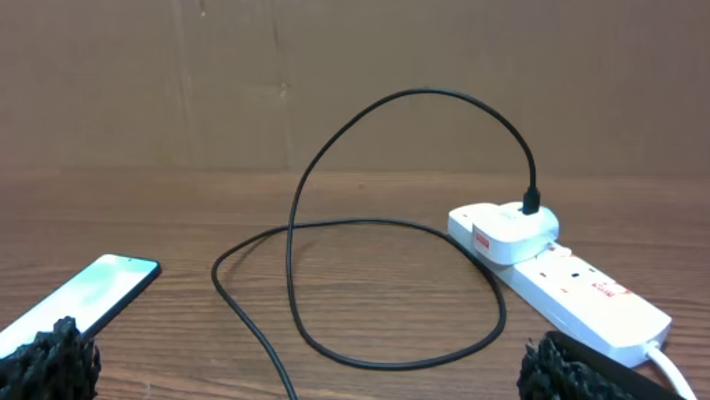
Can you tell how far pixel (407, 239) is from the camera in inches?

18.7 inches

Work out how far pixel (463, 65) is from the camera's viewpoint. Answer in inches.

22.4 inches

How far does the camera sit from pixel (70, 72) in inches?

24.5 inches

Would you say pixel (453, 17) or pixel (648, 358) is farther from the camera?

Pixel (453, 17)

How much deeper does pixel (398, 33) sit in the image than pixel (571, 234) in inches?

3.3 inches

